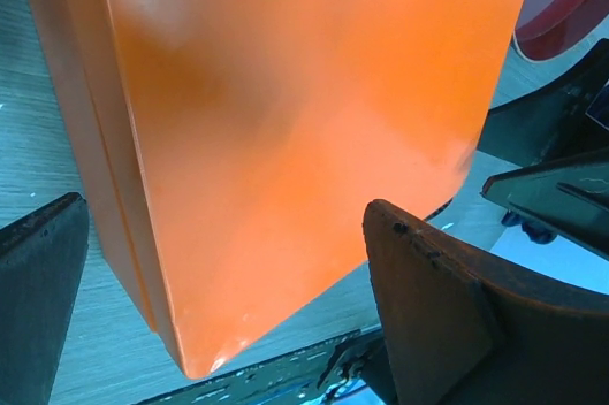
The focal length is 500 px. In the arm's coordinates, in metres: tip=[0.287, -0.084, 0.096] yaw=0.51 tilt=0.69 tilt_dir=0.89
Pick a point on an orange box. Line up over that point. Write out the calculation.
Orange box: pixel (274, 2)
Going straight down, the gripper lands at: (208, 188)
Offset right in the image ≈ 0.022 m
Offset up in the image ≈ 0.055 m
Image right, in the arm's axes = (cos(yaw), sin(yaw)) = (cos(0.51), sin(0.51)) = (0.873, 0.488)
Image up, in the arm's axes = (-sin(yaw), cos(yaw)) = (-0.488, 0.873)
Move = offset right × image right + offset up × image up = 0.022 × (0.873, 0.488) + 0.055 × (-0.488, 0.873) = (-0.008, 0.059) m
Target = tip + move = (0.287, -0.084) + (-0.008, 0.059) = (0.279, -0.025) m
Distance to move = √((-0.008)² + 0.059²) = 0.060 m
Lined up before moving (within 0.02 m)? 0.060 ≥ 0.02, so no
